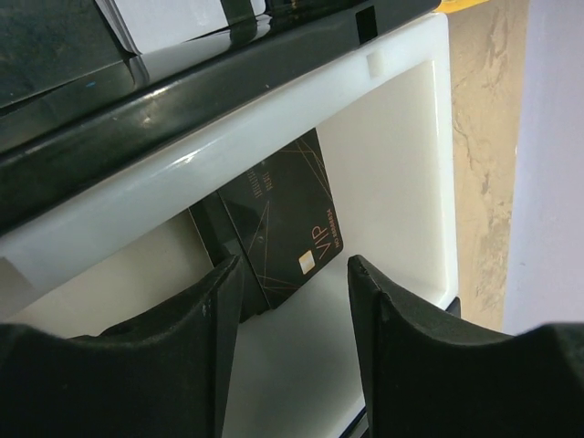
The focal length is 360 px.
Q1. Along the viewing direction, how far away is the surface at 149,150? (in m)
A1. 0.061 meters

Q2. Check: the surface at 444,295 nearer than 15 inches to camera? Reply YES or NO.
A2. YES

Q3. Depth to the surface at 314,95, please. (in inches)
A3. 3.2 inches

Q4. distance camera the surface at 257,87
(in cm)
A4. 7.1 centimeters

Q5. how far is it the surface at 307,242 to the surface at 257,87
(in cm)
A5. 11.1 centimeters

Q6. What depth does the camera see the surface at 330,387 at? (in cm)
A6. 13.9 centimeters

